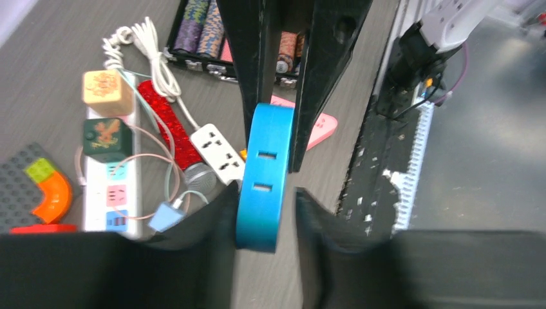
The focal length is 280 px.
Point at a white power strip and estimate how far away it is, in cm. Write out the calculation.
Pixel: (219, 154)
Opposite edges: (208, 163), (231, 145)
Apparent size = sqrt((231 - 208)^2 + (163 - 145)^2) = 29 px
Real size: about 5.0 cm
Depth = focal length * real size / apparent size = 280 * 5.0 / 29 = 48.3 cm
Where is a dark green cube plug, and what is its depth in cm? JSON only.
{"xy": [107, 132], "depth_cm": 41.6}
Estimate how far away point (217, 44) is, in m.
0.531
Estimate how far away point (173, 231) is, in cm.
8.0
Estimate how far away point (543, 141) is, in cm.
58.6
